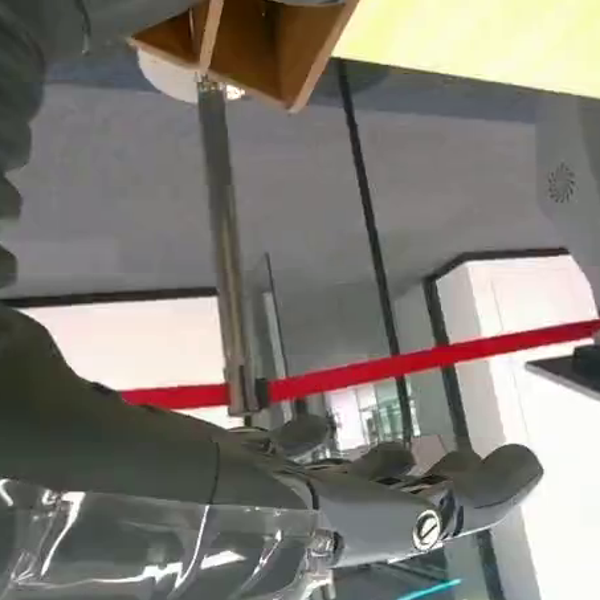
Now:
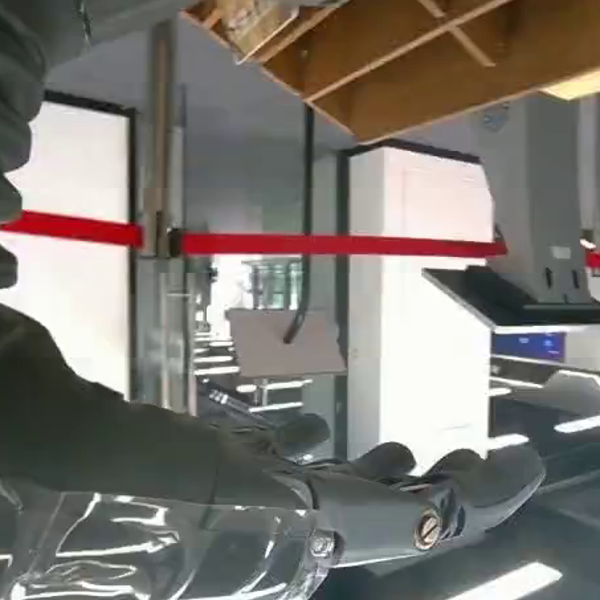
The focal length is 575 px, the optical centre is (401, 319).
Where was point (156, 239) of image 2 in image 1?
[243, 390]
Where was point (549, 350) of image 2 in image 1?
out of view
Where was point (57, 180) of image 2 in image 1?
[171, 365]
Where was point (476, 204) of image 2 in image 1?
[573, 292]
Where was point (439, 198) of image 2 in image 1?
[532, 296]
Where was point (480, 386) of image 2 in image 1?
out of view
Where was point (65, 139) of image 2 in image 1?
[174, 327]
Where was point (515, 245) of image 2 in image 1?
out of view
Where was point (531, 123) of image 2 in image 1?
out of view
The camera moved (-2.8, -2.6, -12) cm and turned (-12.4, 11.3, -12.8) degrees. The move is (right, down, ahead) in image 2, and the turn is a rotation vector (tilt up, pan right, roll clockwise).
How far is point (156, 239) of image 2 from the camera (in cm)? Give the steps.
In image 1: (243, 390)
Lens distortion: small
Without the rotation = (243, 390) rotated by (12.4, -11.3, 12.8) degrees = (113, 213)
Shift in x = 113 - 156 = -43 px
Pixels from centre = 113 - 401 = -288 px
Depth = (focal length · move right - pixels from centre · move ahead) / shift = (575 · (-2.8) - (-288) · (-12)) / (-43) = (-1610 - 3456) / (-43) = -5066 / (-43) = 117.8 cm
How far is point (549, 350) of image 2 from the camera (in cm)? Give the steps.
In image 1: out of view, so can't triangulate
Depth by eye ≈ 785.9 cm
